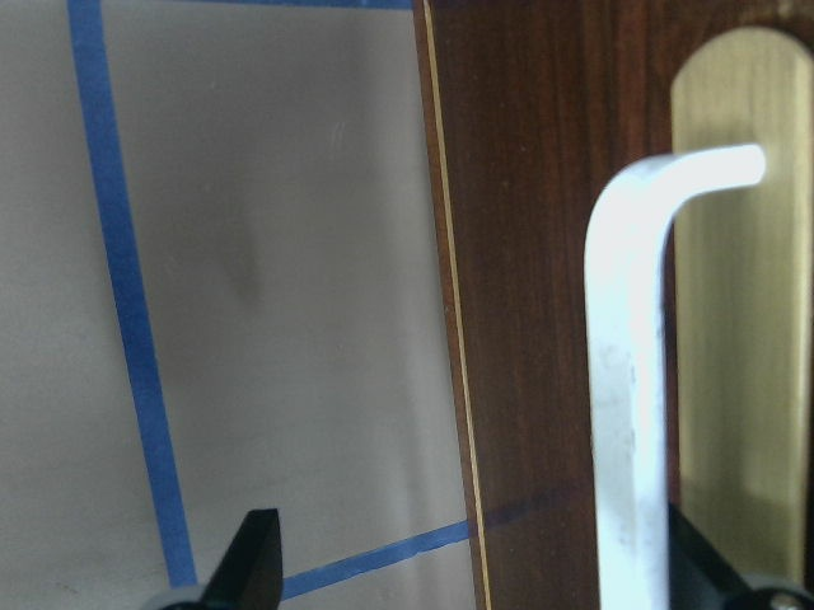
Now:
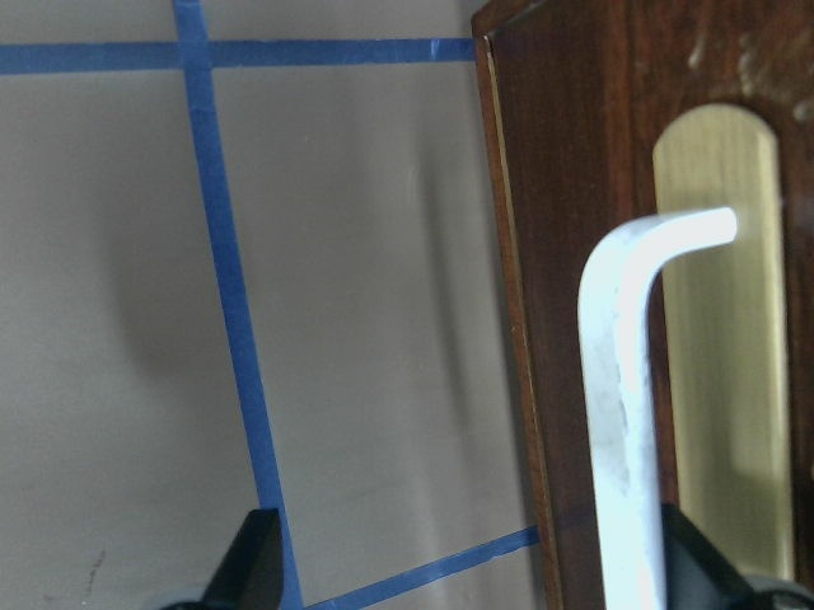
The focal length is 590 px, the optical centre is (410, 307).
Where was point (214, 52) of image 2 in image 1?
out of view
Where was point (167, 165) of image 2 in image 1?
[45, 107]
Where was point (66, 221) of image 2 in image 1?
out of view
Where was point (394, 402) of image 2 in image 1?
[310, 384]
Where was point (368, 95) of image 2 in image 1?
[287, 41]
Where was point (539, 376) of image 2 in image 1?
[470, 362]
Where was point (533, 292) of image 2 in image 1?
[465, 270]
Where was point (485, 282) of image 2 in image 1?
[417, 258]
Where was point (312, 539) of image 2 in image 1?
[212, 530]
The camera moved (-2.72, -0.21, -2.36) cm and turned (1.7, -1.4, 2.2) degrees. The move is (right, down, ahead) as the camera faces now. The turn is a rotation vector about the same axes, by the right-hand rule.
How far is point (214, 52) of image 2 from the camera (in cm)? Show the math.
In image 1: out of view, so can't triangulate
Depth by eye ≈ 22.8 cm
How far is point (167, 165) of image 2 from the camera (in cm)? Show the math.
In image 1: (45, 107)
Lens distortion: small
With the camera's turn undone = (45, 107) rotated by (-1.7, 1.4, -2.2) degrees = (61, 143)
Shift in x = 61 − 167 = -106 px
Pixels from centre = 61 − 410 = -349 px
Depth = (focal length × move right − pixels from centre × move ahead) / shift = (590 × (-2.72) − (-349) × (-2.36)) / (-106) = (-1604.8 − 823.64) / (-106) = -2428.44 / (-106) = 22.9 cm
